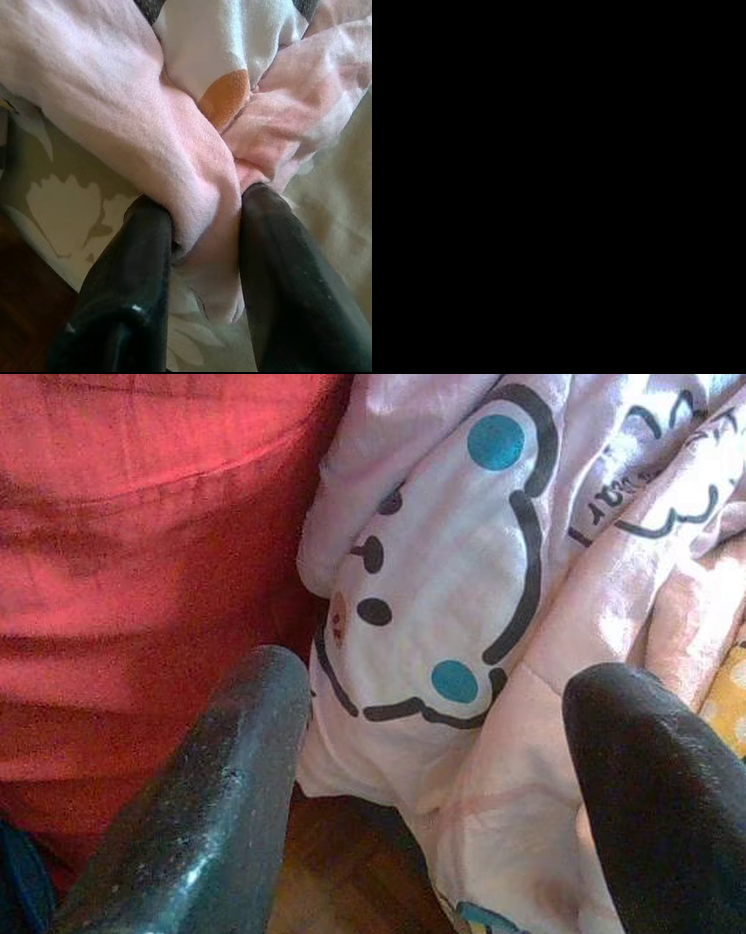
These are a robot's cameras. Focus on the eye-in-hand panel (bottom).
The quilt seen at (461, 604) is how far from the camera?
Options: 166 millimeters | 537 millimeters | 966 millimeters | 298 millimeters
298 millimeters
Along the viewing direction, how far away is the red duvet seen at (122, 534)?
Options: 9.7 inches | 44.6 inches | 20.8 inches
9.7 inches
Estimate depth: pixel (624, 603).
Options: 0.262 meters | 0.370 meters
0.262 meters
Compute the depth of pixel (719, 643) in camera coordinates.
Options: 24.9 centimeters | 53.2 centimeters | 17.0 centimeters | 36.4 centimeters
24.9 centimeters
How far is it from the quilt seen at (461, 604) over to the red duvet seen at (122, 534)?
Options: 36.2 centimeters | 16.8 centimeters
16.8 centimeters
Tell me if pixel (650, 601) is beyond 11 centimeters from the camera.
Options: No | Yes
Yes
